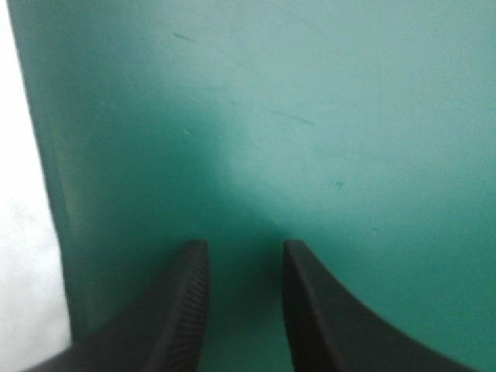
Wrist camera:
For the fingers to point right at the white short-sleeved T-shirt at (23, 233), the wrist-cam view says move up.
For alignment with the white short-sleeved T-shirt at (23, 233), the direction of travel is left.
